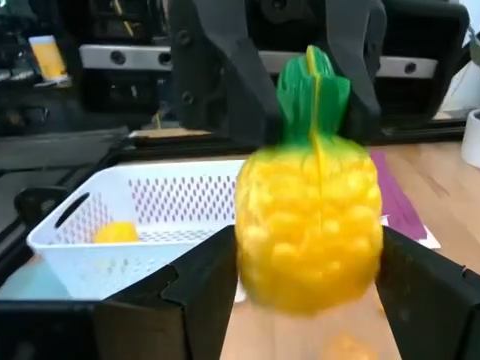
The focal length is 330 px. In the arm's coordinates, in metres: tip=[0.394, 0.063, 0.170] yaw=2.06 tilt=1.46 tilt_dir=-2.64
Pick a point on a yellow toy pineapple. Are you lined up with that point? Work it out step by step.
Yellow toy pineapple: pixel (307, 196)
Spot straight below the gripper: (307, 239)
Error right in the image ~ 0.000 m
Error up in the image ~ -0.016 m (measured parallel to the ground, though from here the point appears above the landing spot)
Image right, in the arm's axes = (cos(yaw), sin(yaw)) = (cos(2.06), sin(2.06)) = (-0.470, 0.883)
Image up, in the arm's axes = (-sin(yaw), cos(yaw)) = (-0.883, -0.470)
Move = error right * image right + error up * image up = 0.000 * (-0.470, 0.883) + (-0.016) * (-0.883, -0.470) = (0.014, 0.008) m
Goal = tip + move = (0.394, 0.063) + (0.014, 0.008) = (0.408, 0.071) m
Length of the move = sqrt(0.014**2 + 0.008**2) = 0.016 m
Lined up (within 0.02 m)? 0.016 < 0.02, so yes
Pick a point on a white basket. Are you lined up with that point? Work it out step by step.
White basket: pixel (173, 198)
Spot straight below the gripper: (307, 239)
Error right in the image ~ -0.151 m
Error up in the image ~ 0.263 m
Image right, in the arm's axes = (cos(yaw), sin(yaw)) = (cos(2.06), sin(2.06)) = (-0.470, 0.883)
Image up, in the arm's axes = (-sin(yaw), cos(yaw)) = (-0.883, -0.470)
Move = error right * image right + error up * image up = -0.151 * (-0.470, 0.883) + 0.263 * (-0.883, -0.470) = (-0.161, -0.257) m
Goal = tip + move = (0.394, 0.063) + (-0.161, -0.257) = (0.233, -0.194) m
Length of the move = sqrt((-0.161)**2 + (-0.257)**2) = 0.303 m
Lined up (within 0.02 m)? 0.303 >= 0.02, so no
